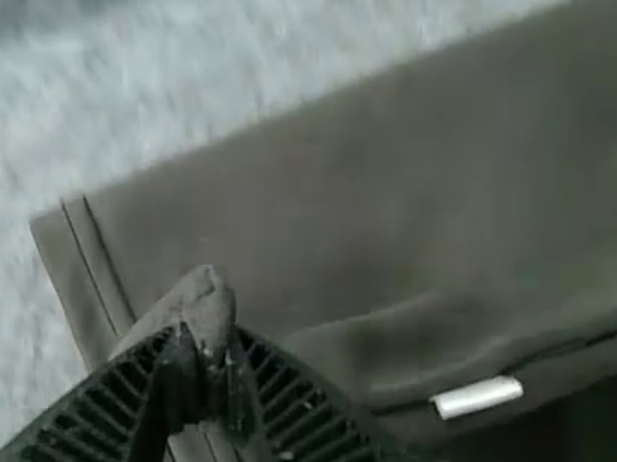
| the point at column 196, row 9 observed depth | 236 millimeters |
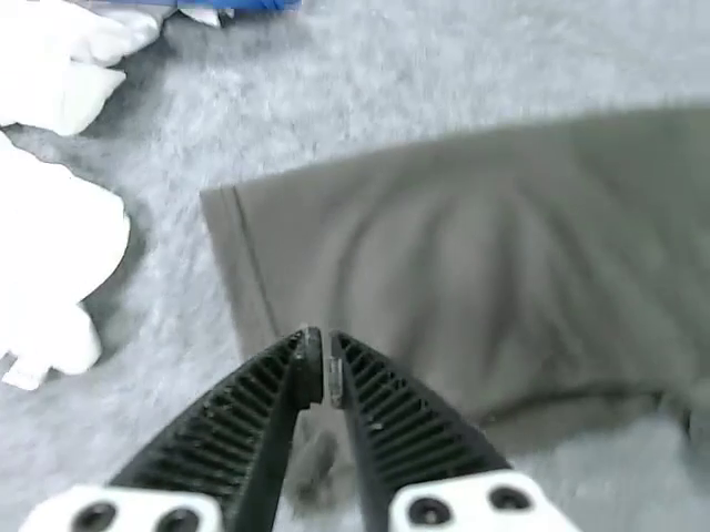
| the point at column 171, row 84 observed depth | 282 millimeters |
